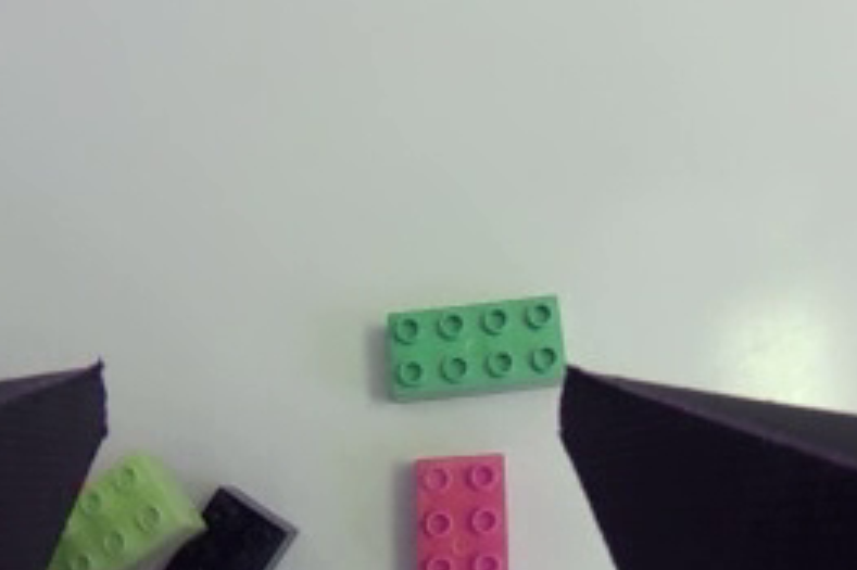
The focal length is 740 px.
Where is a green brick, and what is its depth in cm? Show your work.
Pixel: (483, 346)
Endpoints: (389, 358), (560, 339)
Apparent size = √((560 - 389)² + (358 - 339)²) = 172 px
True size ≈ 6.2 cm
Depth = focal length × true size / apparent size = 740 × 6.2 / 172 = 26.7 cm
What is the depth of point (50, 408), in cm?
9.1
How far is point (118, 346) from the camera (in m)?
0.303
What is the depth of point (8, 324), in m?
0.316
